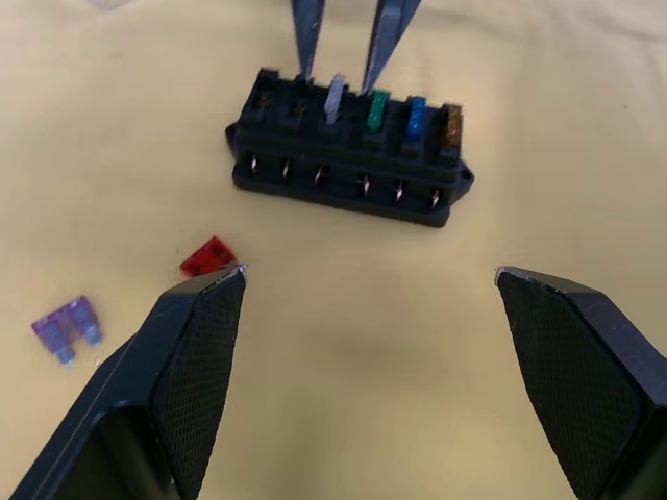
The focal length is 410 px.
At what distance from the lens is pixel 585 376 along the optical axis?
6.8cm

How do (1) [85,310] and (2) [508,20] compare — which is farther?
(2) [508,20]

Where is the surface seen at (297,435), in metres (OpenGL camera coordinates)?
(-0.010, -0.052, -0.115)

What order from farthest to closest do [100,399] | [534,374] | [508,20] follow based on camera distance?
[508,20] > [534,374] > [100,399]

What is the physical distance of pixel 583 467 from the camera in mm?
68

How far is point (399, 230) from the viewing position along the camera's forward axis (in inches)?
7.25

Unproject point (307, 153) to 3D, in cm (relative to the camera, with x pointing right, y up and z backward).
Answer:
(-1.0, 4.0, -17.2)

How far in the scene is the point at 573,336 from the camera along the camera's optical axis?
0.232 ft

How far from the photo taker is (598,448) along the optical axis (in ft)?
0.212

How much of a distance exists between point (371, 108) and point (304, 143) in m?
0.032

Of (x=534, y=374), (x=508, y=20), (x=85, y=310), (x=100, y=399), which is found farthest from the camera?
(x=508, y=20)

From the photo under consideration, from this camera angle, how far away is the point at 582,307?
71 millimetres

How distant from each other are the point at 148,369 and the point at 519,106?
23.5 cm

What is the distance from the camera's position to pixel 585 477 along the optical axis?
6.8cm

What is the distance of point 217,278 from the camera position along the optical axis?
0.293 ft

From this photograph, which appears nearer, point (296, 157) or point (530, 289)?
point (530, 289)

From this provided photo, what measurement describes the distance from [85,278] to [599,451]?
0.570 feet

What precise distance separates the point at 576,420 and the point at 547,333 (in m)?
0.016

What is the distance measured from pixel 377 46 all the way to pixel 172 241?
0.385 feet

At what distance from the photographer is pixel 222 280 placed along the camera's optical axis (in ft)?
0.293

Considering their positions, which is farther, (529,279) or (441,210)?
(441,210)

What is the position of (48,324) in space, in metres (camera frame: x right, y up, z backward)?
(-0.107, -0.028, -0.152)

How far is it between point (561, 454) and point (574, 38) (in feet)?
0.951
